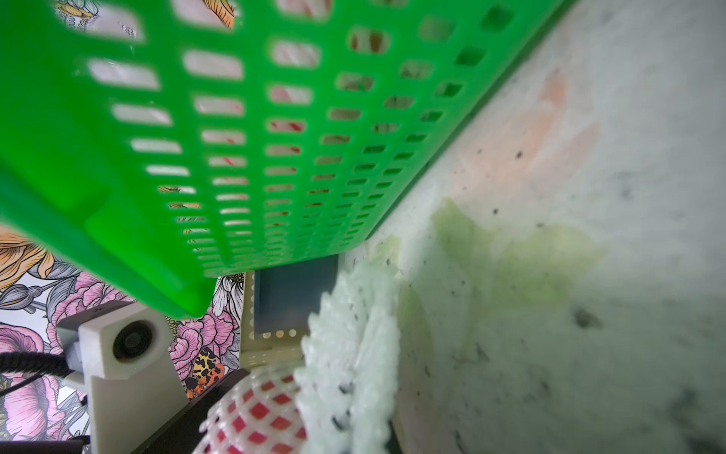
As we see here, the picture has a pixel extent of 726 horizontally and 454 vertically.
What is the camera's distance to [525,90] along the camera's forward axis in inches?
2.43

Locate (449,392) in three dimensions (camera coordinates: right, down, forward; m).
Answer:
(0.031, 0.049, 0.086)

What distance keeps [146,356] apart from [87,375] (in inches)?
1.00

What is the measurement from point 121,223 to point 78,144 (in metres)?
0.026

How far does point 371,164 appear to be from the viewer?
80 millimetres

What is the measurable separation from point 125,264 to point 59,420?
767 mm

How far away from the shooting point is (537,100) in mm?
59

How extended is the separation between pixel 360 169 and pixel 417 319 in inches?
2.37

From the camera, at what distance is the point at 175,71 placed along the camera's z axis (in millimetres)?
45

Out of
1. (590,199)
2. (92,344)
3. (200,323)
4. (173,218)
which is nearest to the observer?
(590,199)

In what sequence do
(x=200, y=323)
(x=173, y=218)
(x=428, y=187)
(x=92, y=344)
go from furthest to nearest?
(x=200, y=323) → (x=92, y=344) → (x=428, y=187) → (x=173, y=218)

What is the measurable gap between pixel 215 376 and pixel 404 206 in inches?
28.06

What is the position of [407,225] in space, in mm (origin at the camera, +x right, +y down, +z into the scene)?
(22, -5, 111)

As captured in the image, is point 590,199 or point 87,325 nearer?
point 590,199

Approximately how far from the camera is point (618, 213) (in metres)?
0.046

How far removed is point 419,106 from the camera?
0.208ft

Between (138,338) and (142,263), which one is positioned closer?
(142,263)

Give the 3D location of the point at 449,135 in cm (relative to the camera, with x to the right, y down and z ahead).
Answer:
(3.2, -3.2, 8.6)

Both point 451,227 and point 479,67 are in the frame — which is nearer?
point 479,67

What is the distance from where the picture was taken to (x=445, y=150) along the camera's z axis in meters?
0.088

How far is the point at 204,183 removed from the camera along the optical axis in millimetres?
66

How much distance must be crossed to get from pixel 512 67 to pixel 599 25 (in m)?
0.017

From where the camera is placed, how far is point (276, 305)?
20.7cm
